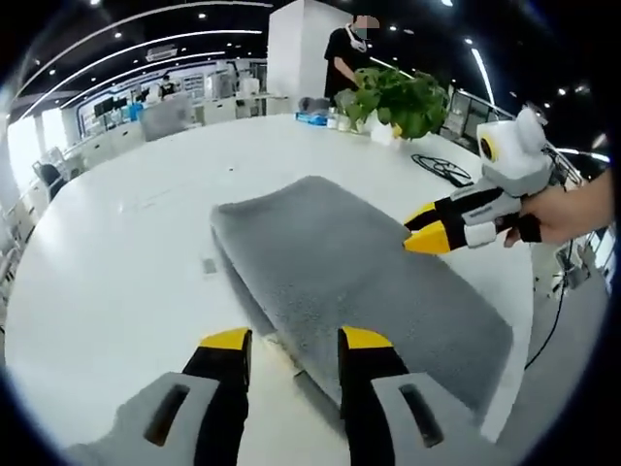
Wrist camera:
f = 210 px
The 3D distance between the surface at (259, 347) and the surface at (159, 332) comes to 3.8 inches.
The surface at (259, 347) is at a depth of 5.7 inches.
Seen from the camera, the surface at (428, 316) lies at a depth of 6.2 inches.
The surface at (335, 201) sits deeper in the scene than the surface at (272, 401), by 6.1 inches.
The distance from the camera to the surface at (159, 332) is 5.4 inches.
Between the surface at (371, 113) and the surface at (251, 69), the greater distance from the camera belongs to the surface at (251, 69).
